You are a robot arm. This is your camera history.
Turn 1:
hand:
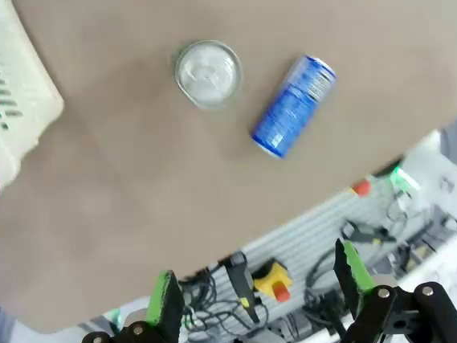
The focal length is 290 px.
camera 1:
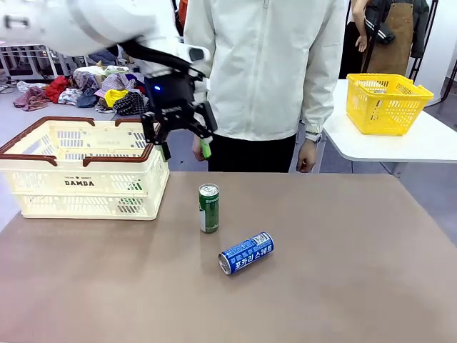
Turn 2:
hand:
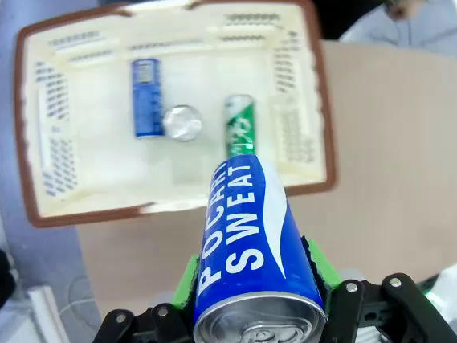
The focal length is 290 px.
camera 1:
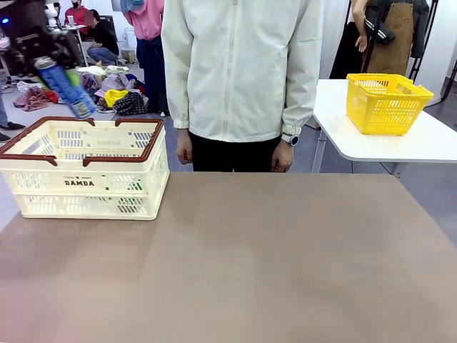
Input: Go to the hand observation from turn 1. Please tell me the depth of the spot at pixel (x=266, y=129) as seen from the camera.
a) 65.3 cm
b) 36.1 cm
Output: b) 36.1 cm
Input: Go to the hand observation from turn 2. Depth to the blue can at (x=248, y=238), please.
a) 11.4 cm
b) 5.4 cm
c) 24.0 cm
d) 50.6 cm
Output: a) 11.4 cm
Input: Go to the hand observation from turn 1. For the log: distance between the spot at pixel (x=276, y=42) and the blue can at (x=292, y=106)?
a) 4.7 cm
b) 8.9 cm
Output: b) 8.9 cm
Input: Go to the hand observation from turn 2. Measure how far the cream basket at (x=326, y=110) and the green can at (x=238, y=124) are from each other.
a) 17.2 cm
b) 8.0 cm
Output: a) 17.2 cm
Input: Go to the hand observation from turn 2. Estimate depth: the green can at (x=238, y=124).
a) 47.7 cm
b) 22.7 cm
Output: a) 47.7 cm
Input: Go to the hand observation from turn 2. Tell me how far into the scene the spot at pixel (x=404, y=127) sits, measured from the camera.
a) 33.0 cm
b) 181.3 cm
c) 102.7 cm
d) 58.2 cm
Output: d) 58.2 cm
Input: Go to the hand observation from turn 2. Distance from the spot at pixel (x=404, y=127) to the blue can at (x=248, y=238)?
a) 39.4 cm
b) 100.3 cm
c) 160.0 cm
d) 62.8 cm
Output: d) 62.8 cm
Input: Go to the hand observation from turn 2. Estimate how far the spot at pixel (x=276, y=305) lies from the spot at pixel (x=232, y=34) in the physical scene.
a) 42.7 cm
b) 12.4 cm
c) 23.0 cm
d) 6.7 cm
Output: a) 42.7 cm
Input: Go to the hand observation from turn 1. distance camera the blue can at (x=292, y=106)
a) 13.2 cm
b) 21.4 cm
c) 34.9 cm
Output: c) 34.9 cm
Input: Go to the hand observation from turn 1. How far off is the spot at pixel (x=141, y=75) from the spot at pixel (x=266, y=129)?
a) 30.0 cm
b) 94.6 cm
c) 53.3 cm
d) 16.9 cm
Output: d) 16.9 cm
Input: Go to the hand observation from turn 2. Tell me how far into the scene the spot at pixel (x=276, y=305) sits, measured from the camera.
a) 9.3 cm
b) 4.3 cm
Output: a) 9.3 cm
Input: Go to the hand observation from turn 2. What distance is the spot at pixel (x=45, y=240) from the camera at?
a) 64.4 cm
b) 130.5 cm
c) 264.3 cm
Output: b) 130.5 cm
